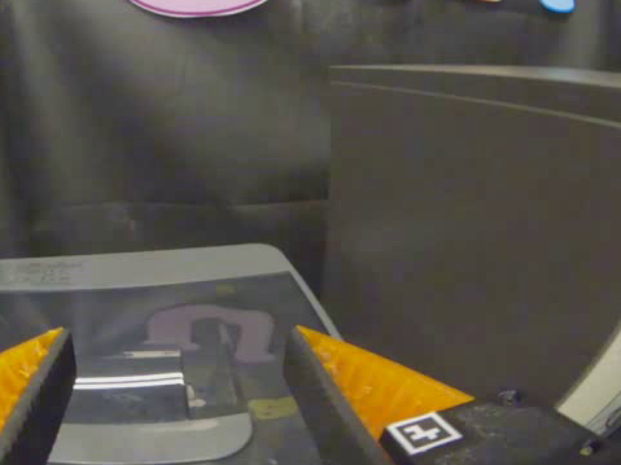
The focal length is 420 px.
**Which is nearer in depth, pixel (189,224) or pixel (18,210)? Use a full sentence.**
Looking at pixel (189,224) and pixel (18,210), what sits nearer the lens is pixel (18,210).

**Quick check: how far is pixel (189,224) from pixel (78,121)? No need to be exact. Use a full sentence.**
Pixel (189,224) and pixel (78,121) are 261 mm apart.

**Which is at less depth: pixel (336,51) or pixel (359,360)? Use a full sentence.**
The nearer to the camera, of pixel (336,51) and pixel (359,360), is pixel (359,360).

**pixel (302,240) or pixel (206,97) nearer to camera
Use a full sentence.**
Of pixel (206,97) and pixel (302,240), the one nearer the lens is pixel (206,97).

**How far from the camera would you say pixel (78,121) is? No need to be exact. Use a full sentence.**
The image puts pixel (78,121) at a depth of 533 mm.

